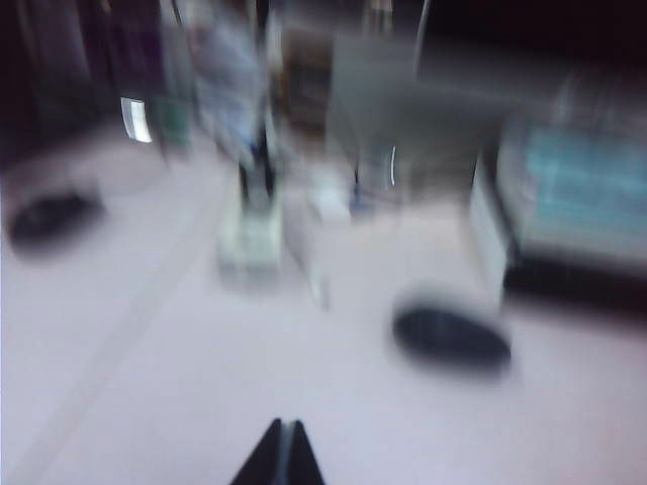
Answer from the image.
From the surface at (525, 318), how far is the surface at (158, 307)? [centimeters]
34.1 cm.
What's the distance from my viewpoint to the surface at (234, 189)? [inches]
23.8 in.
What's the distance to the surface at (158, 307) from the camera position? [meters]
0.398 m.
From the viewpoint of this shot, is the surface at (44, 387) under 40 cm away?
Yes.
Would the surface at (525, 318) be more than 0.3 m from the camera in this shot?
Yes.
